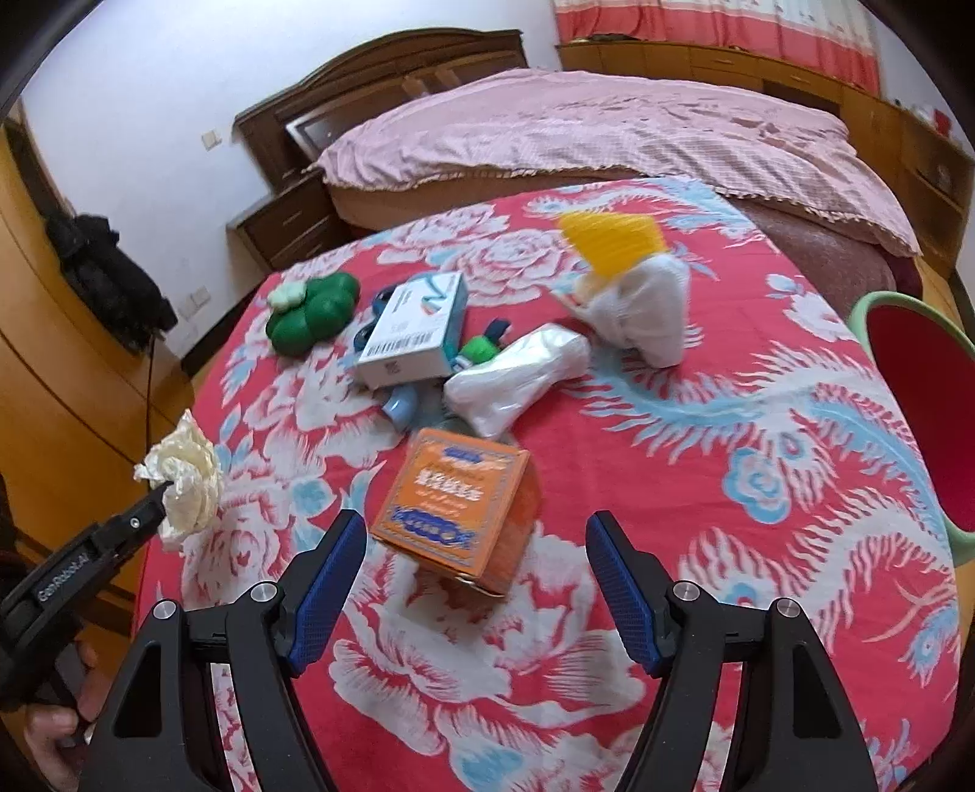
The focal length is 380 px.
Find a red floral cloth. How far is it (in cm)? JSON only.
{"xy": [766, 466], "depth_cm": 13.6}
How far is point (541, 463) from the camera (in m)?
0.173
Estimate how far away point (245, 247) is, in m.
1.473
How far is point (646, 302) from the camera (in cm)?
15.6
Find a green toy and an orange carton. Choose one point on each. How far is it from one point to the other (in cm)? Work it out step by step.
Green toy: at (326, 309), depth ≈ 27.5 cm
Orange carton: at (462, 504), depth ≈ 12.2 cm
Offset in the image plane ≈ 16.3 cm
Depth offset = 27.5 − 12.2 = 15.3 cm
Straight-line distance = √(offset in the image plane² + depth offset²) = √(16.3² + 15.3²) = 22.4 cm
